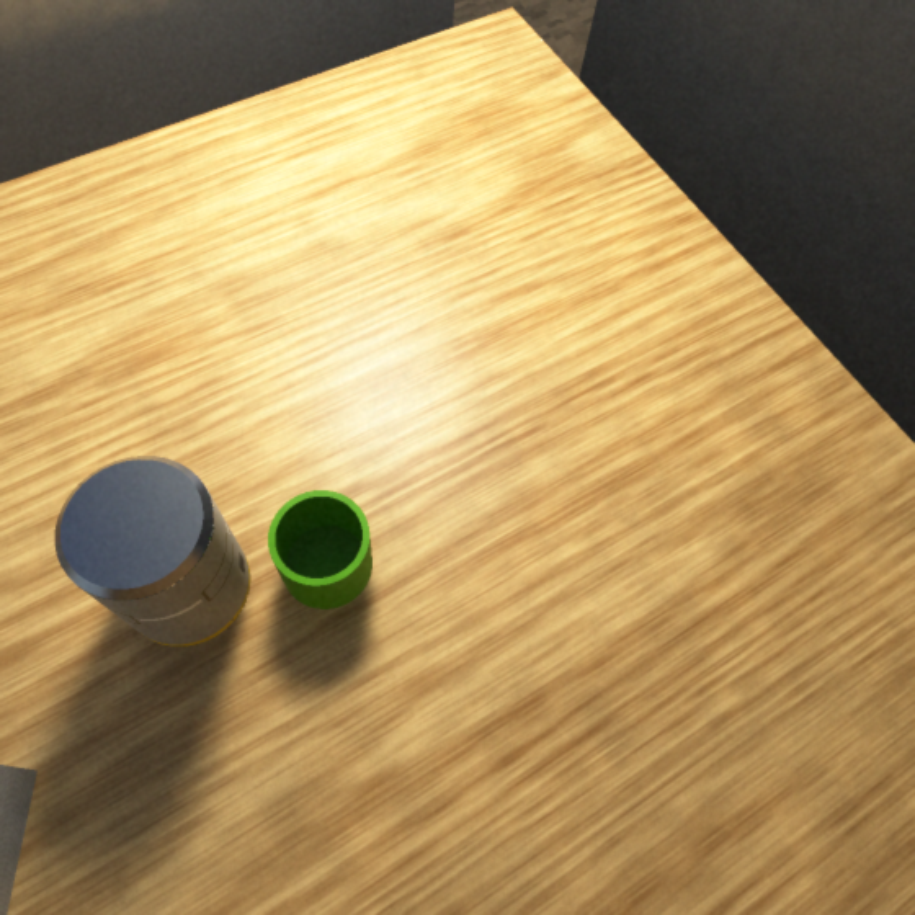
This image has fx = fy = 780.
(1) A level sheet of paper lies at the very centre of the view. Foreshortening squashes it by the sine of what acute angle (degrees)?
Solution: 64°.
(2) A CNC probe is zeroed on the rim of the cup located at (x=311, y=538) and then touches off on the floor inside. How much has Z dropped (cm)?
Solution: 5 centimetres.
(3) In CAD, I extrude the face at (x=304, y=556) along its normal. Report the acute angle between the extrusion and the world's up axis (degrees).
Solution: 0°.
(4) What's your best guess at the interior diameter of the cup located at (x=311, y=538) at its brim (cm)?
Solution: 5 centimetres.
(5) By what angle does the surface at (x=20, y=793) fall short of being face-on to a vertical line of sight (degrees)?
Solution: 90°.
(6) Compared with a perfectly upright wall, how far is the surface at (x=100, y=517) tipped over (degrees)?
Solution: 90°.
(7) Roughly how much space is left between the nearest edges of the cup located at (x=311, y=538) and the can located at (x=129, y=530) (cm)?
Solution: 2 centimetres.
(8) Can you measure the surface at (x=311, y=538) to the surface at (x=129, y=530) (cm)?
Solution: 13 centimetres.
